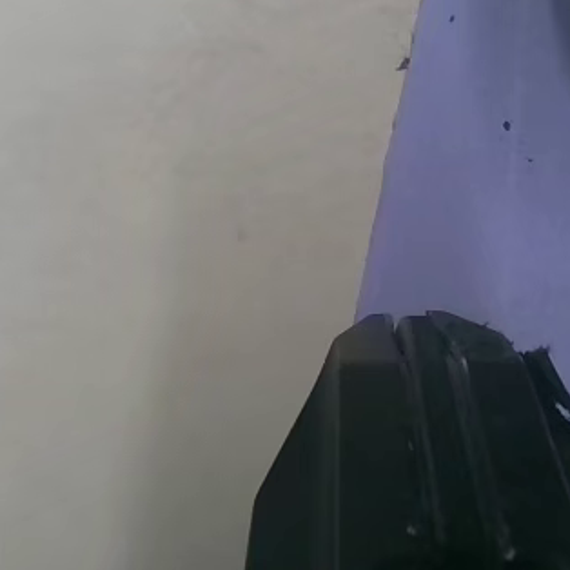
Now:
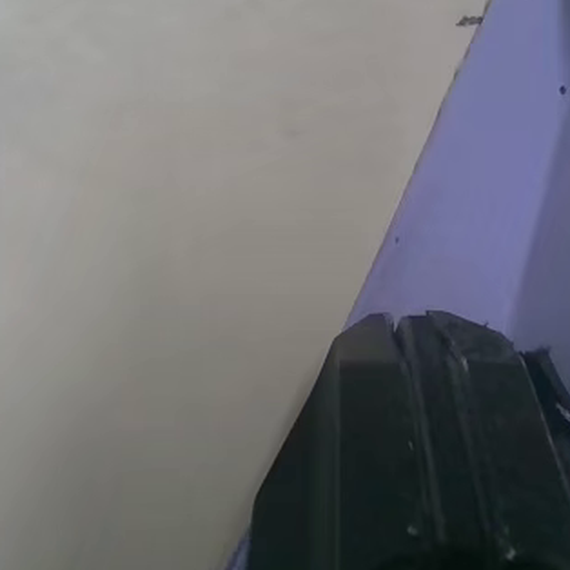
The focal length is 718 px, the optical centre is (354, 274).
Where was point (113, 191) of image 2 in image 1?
[75, 340]
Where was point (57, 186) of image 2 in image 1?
[20, 346]
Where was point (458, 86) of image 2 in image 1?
[403, 142]
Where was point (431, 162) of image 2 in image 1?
[387, 235]
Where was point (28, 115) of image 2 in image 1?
out of view
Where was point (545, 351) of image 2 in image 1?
on the gripper
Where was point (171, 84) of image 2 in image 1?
[116, 208]
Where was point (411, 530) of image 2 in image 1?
on the gripper
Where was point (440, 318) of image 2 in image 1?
on the gripper
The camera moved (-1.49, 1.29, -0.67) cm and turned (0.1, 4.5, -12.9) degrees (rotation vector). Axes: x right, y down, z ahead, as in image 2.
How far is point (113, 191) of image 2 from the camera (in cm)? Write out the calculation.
In image 1: (75, 340)
Lens distortion: small
With the camera's turn undone = (75, 340) rotated by (-0.1, -4.5, 12.9) degrees = (0, 271)
Parallax in x = 0 - 113 = -113 px
Pixels from centre = 0 - 354 = -354 px
Depth = (focal length * move right - pixels from centre * move ahead) / parallax = (718 * (-1.49) - (-354) * (-0.67)) / (-113) = (-1069.82 - 237.18) / (-113) = -1307 / (-113) = 11.6 cm
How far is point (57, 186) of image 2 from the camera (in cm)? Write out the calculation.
In image 1: (20, 346)
Lens distortion: small
With the camera's turn undone = (20, 346) rotated by (-0.1, -4.5, 12.9) degrees = (-59, 264)
Parallax in x = -59 - 57 = -116 px
Pixels from centre = -59 - 354 = -413 px
Depth = (focal length * move right - pixels from centre * move ahead) / parallax = (718 * (-1.49) - (-413) * (-0.67)) / (-116) = (-1069.82 - 276.71) / (-116) = -1346.53 / (-116) = 11.6 cm
